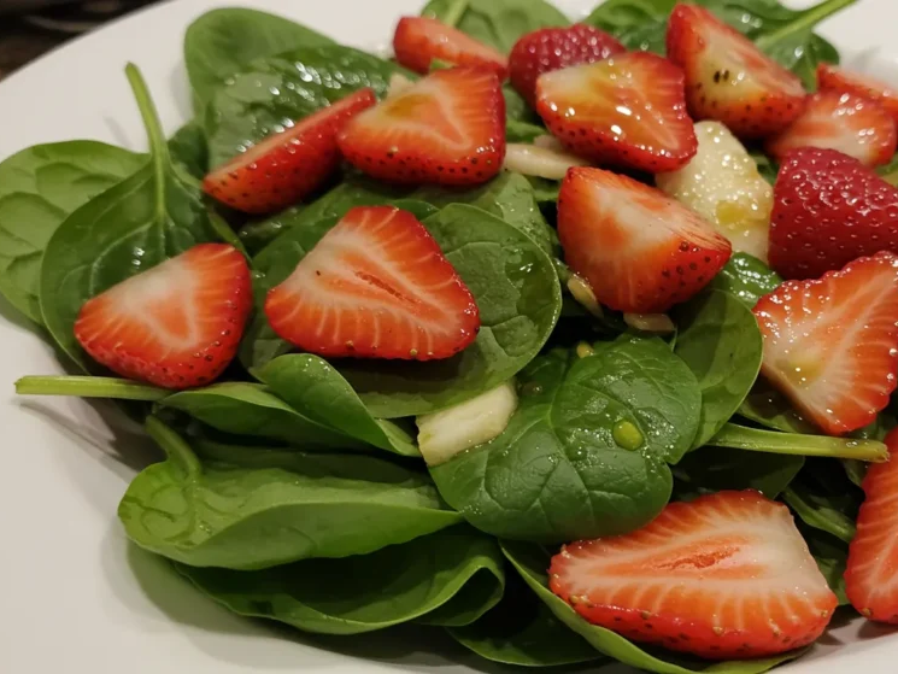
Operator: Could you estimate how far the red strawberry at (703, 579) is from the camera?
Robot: 165mm
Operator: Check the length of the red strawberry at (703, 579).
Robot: 38mm
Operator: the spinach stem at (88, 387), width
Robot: 3mm
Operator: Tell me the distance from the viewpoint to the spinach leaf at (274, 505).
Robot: 156mm
